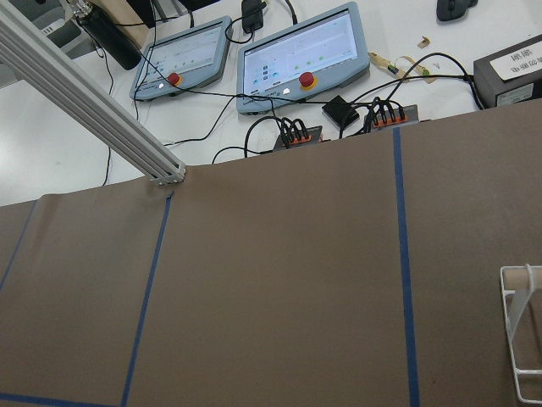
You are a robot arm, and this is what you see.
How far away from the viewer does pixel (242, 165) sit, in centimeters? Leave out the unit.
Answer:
67.0
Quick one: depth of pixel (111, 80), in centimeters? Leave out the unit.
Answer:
123.0
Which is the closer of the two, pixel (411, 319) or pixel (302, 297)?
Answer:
pixel (411, 319)
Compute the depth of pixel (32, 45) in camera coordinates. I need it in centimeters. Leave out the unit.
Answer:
46.5
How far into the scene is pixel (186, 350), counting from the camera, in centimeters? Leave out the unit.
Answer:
54.9
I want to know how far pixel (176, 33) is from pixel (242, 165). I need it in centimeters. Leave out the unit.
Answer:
70.7
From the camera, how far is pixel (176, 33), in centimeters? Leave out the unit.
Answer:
117.0
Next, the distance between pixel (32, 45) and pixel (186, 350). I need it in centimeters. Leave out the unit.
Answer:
43.7
